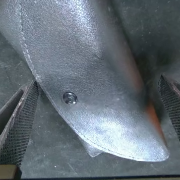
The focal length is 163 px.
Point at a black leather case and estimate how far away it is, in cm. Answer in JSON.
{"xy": [93, 74], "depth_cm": 9.3}
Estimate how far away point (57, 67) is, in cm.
9.3
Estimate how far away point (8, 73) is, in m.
0.126
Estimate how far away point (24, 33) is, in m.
0.088
